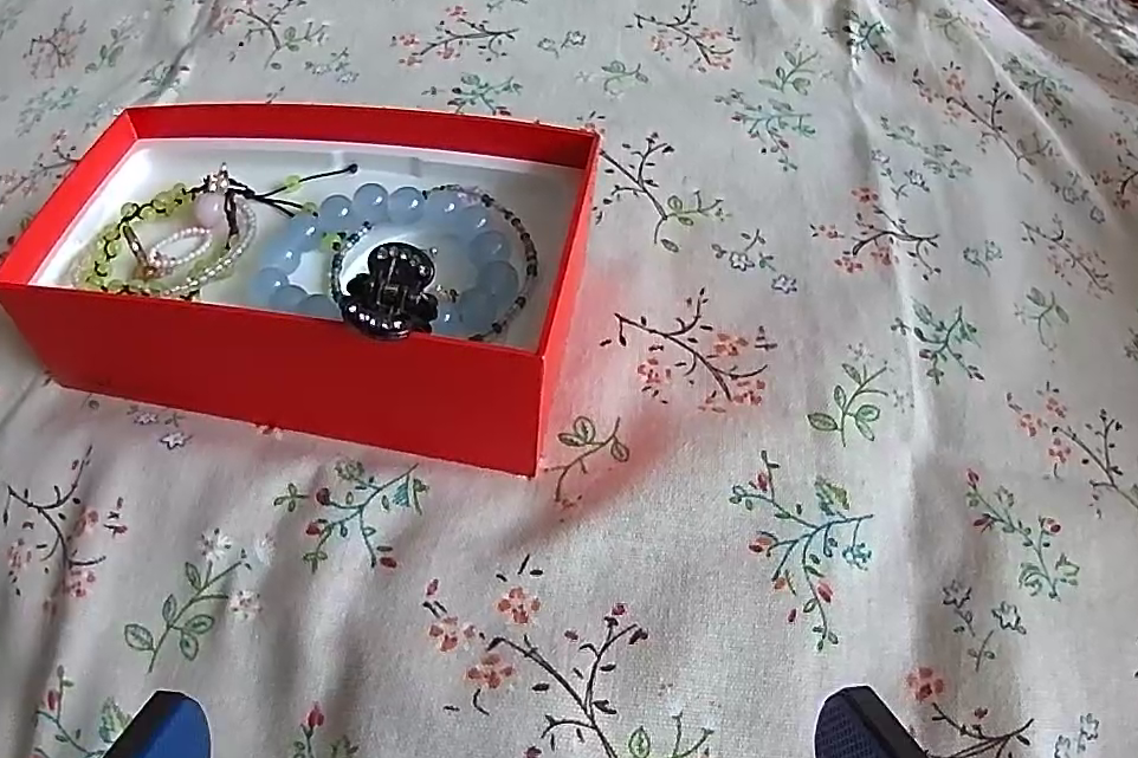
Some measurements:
- Planning a pinch grasp: is the black hair clip at pixel 389,298 narrower than the 4 centimeters finger gap?
A: No
B: Yes
- B: Yes
- Give the depth of the floral bedspread at pixel 961,389 relative to the camera.
A: 22.5 centimeters
B: 39.8 centimeters
- A: 22.5 centimeters
- The floral bedspread at pixel 961,389 and the black hair clip at pixel 389,298: distance?
A: 12.7 centimeters
B: 31.0 centimeters
C: 48.5 centimeters
D: 19.9 centimeters
- D: 19.9 centimeters
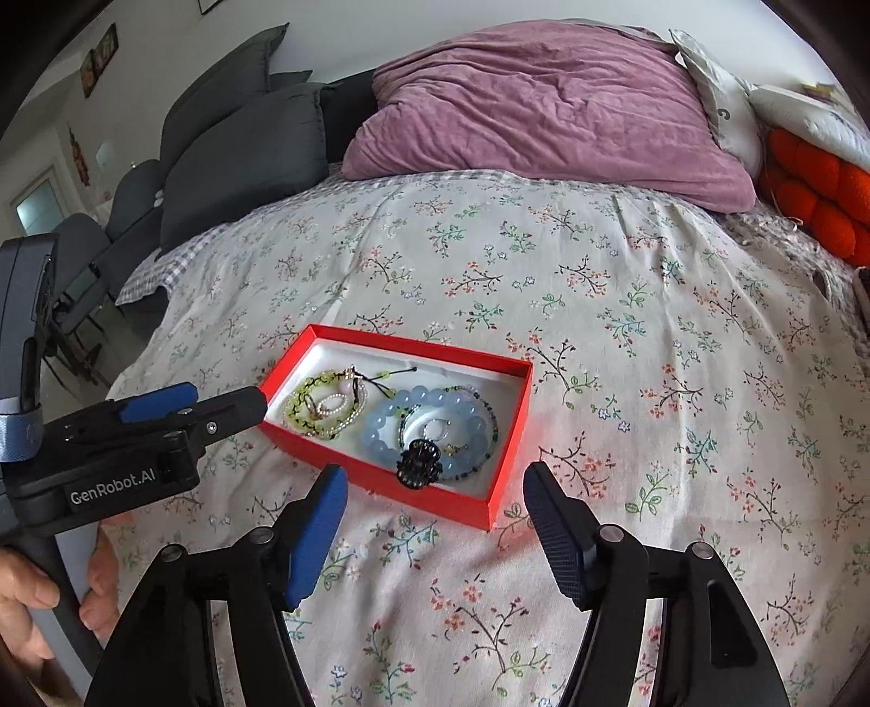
- Give the depth of the red box at pixel 451,504 relative to the camera.
A: 16.9 centimeters
B: 7.8 centimeters
- A: 16.9 centimeters
- The floral bedspread at pixel 699,401 and the red box at pixel 451,504: distance?
A: 21.1 centimeters
B: 6.3 centimeters
C: 11.5 centimeters
- A: 21.1 centimeters
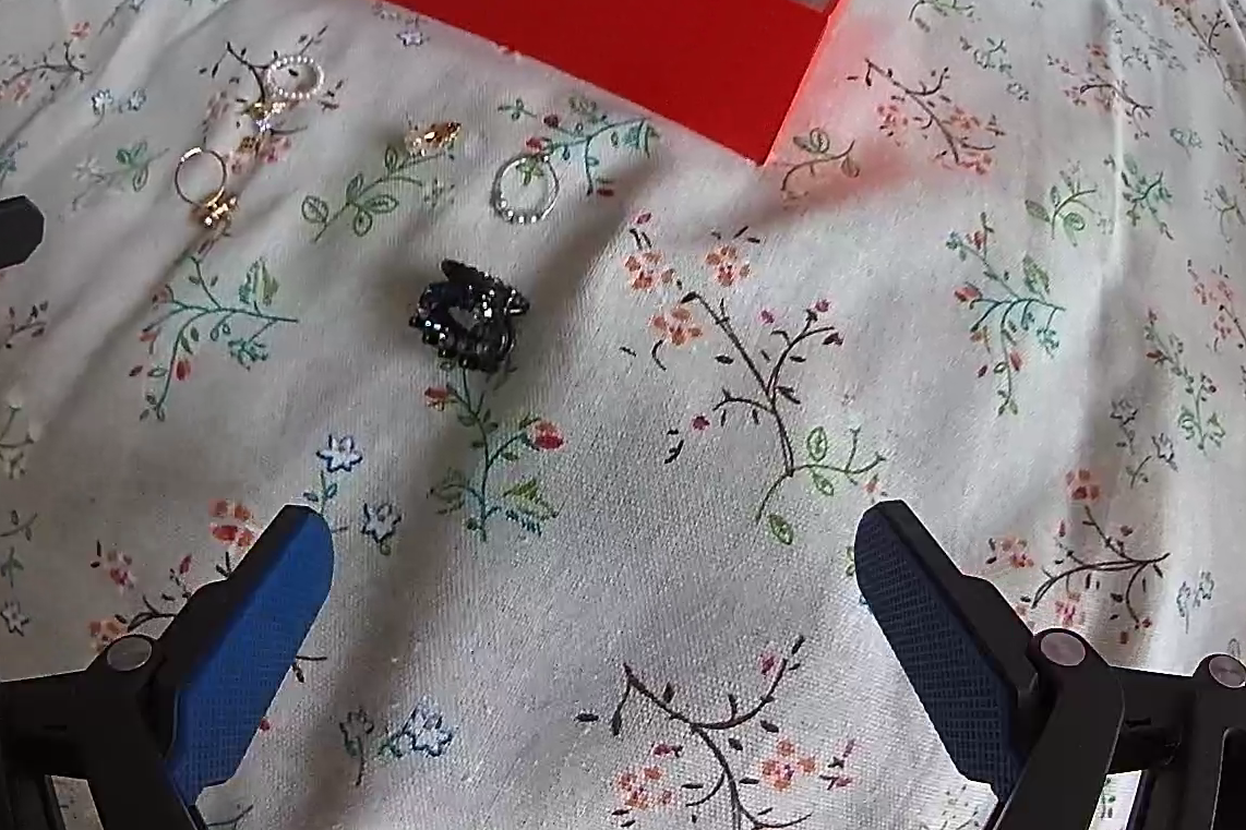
- Give the depth of the black hair clip at pixel 468,311 relative to the camera.
A: 15.0 centimeters
B: 30.5 centimeters
C: 7.4 centimeters
- A: 15.0 centimeters
- The black hair clip at pixel 468,311 and the bedspread at pixel 1080,267: distance?
A: 18.5 centimeters
B: 51.4 centimeters
C: 30.9 centimeters
D: 85.5 centimeters
- A: 18.5 centimeters
